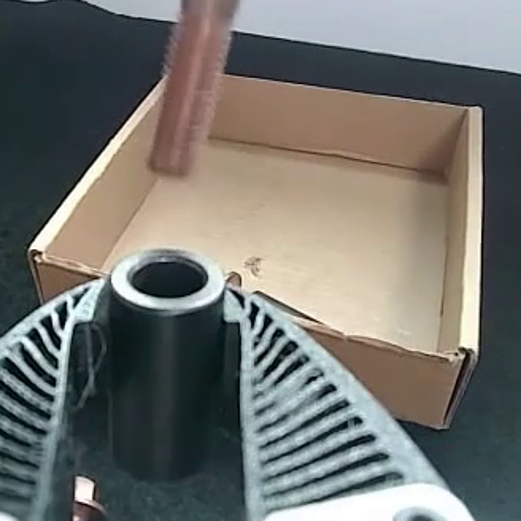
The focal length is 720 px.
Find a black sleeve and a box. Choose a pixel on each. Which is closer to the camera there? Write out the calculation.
Black sleeve: at (161, 374), depth ≈ 11.8 cm
Box: at (348, 210), depth ≈ 34.4 cm
Comparison: 11.8 < 34.4
Answer: black sleeve
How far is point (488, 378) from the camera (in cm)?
27.7
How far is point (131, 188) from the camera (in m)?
0.34
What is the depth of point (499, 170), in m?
0.38
